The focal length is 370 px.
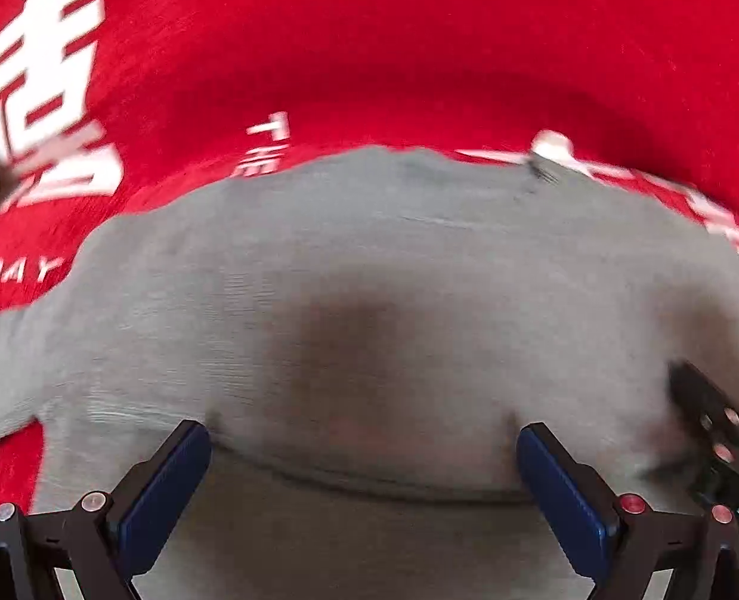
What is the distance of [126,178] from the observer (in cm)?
31.8

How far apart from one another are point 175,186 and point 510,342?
0.28 m

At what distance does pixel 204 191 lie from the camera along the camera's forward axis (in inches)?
8.63

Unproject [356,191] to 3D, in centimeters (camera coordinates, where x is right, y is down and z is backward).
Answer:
(-0.7, -6.2, -20.4)

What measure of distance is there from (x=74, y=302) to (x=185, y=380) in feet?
0.33

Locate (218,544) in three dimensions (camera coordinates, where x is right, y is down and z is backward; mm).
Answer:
(-49, 79, -93)

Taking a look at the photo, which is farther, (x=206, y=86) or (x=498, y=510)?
(x=206, y=86)

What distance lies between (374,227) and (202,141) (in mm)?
222

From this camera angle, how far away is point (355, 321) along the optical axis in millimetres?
149

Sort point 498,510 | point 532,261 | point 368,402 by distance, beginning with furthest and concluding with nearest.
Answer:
point 532,261
point 368,402
point 498,510

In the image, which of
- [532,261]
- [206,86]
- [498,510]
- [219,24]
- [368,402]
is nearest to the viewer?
[498,510]

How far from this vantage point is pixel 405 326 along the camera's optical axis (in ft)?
0.48

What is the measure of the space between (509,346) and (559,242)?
81 mm

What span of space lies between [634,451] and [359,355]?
11.7 cm

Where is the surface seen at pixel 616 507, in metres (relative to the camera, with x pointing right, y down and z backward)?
(0.056, 0.046, -0.059)

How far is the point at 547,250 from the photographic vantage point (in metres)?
0.18

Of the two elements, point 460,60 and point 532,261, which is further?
point 460,60

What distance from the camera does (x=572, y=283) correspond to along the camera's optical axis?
16.3cm

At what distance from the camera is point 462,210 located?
19.9 centimetres

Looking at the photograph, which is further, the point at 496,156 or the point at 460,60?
the point at 496,156

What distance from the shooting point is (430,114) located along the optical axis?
269mm

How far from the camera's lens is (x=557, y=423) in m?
0.12

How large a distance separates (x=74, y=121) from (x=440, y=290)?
1.286 ft
